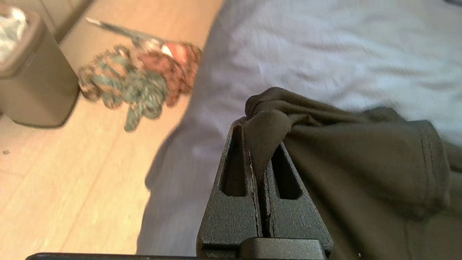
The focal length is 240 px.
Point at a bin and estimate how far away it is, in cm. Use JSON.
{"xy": [39, 85], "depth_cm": 67.9}
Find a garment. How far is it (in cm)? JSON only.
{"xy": [374, 166], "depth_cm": 21.9}
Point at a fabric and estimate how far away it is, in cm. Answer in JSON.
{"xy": [365, 54], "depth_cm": 36.2}
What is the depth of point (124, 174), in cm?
78.3
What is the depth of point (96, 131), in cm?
83.0
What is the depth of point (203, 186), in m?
0.23
